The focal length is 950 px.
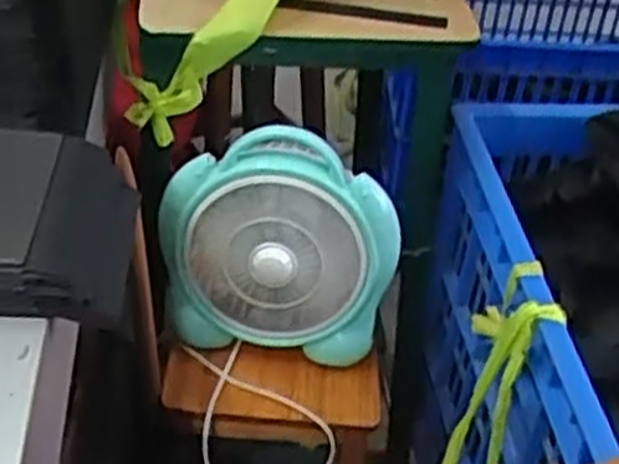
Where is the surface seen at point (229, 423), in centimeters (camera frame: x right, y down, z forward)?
(-8.1, 19.4, 96.1)

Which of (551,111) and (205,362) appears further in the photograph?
(551,111)

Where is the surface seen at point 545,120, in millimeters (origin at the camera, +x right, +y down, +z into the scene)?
(277, -131, 1136)

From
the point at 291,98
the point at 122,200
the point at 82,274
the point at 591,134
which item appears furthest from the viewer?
the point at 291,98

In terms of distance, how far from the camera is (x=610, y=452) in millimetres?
790

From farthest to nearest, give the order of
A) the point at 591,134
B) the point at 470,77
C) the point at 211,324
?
the point at 470,77, the point at 591,134, the point at 211,324

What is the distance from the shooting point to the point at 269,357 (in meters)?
1.010

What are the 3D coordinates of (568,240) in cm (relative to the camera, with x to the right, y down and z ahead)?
(26.9, 0.9, 100.2)

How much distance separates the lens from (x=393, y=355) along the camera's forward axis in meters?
1.226

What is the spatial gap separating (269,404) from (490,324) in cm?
23.6

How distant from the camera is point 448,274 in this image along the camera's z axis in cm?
115.9

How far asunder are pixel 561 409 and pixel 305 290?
281mm

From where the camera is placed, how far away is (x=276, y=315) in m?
1.011

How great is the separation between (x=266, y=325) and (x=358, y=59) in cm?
29.0

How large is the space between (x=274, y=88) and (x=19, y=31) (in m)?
1.044

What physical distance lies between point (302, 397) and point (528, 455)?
0.768 ft

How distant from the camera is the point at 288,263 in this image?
94.1cm

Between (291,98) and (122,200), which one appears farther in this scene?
(291,98)

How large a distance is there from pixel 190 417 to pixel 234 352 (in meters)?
0.087

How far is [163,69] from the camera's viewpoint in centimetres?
95.3

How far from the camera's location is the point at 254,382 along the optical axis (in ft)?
3.302

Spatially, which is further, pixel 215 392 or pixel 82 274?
pixel 215 392

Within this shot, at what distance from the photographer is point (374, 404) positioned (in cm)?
97.0
